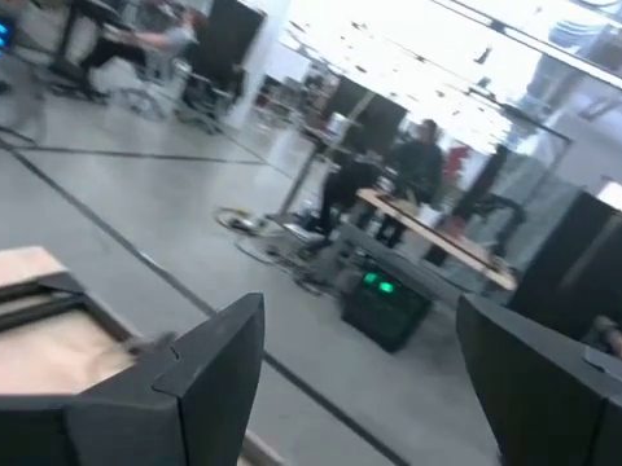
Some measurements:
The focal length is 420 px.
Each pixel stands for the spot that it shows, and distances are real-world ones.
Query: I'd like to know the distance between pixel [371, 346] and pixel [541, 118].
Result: 2.39 metres
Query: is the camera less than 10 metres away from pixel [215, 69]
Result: Yep
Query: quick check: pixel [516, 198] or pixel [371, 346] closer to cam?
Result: Pixel [371, 346]
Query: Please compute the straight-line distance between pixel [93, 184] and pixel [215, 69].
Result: 2.42 metres
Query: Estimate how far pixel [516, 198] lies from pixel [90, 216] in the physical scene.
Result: 3.27 metres
